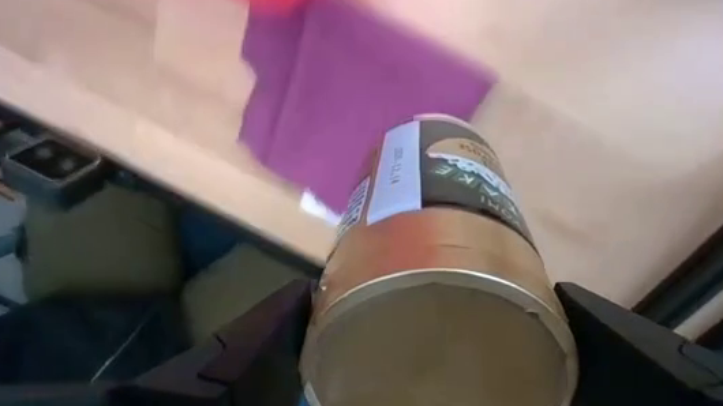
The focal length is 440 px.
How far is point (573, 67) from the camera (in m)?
0.247
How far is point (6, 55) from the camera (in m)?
0.307
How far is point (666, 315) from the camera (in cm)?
29.7
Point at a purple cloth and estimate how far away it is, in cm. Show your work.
Position in the image: (351, 74)
Endpoints: (299, 182), (386, 20)
Size in the image = √((386 − 299)² + (182 − 20)²) = 184 px
Physical size ≈ 10.7 cm
Distance = focal length × physical size ÷ size in the image = 440 × 10.7 ÷ 184 = 25.6 cm
